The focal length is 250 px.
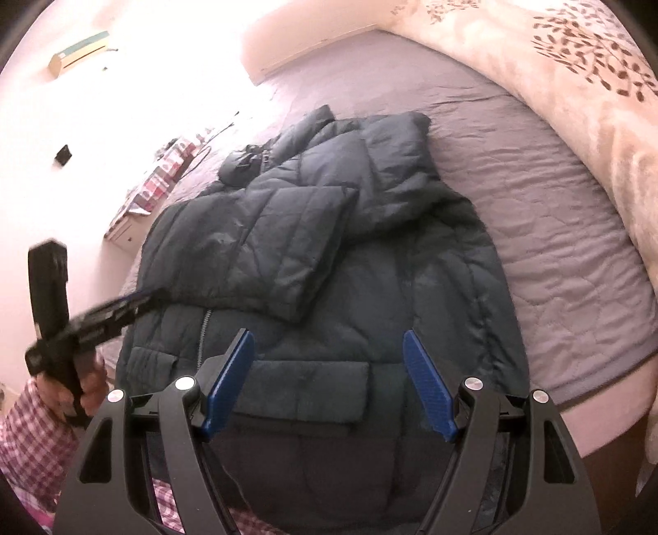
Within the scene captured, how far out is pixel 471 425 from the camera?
5.1 centimetres

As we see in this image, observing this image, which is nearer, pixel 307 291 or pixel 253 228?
pixel 307 291

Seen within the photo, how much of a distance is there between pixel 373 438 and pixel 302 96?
821mm

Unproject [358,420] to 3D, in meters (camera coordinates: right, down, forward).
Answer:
(0.019, 0.090, 0.129)

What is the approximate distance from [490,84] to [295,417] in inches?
23.96

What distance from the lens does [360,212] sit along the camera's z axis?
21.1cm

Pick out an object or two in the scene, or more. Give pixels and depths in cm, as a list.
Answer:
- bed sheet (534, 214): 16.8 cm
- flap pocket (304, 390): 14.9 cm

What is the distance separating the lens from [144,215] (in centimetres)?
129.9

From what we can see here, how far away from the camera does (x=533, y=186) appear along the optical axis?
18.8 cm

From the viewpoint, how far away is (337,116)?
0.461 meters

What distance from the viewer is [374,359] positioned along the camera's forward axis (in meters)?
0.147

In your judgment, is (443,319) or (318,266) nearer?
(443,319)

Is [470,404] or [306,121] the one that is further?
[306,121]

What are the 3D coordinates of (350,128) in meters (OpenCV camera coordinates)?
(0.033, -0.199, 0.321)

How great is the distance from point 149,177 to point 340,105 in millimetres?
1514

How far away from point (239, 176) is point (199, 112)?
7.688 feet

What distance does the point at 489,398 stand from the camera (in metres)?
0.060

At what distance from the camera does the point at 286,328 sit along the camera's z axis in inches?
7.27
